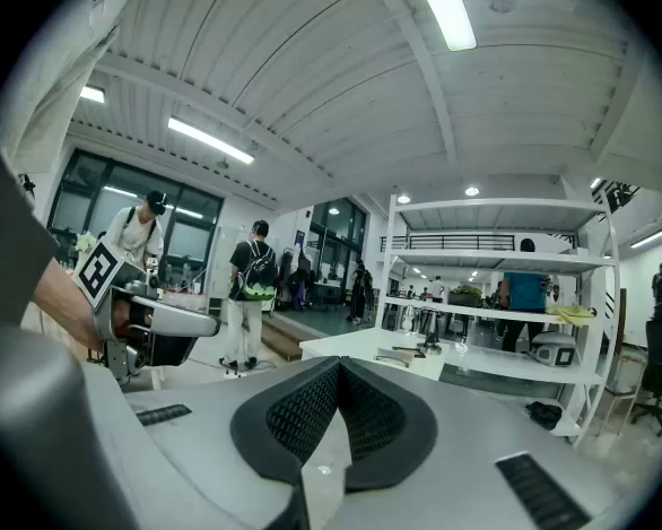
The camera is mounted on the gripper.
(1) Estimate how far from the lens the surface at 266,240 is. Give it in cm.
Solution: ~379.7 cm
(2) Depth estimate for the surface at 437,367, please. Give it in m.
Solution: ~0.587 m
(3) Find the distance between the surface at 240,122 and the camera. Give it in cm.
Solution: ~155.5 cm
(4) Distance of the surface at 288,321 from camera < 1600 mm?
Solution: no
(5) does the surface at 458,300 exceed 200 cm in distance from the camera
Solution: no
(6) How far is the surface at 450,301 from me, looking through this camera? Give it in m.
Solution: ~1.289 m
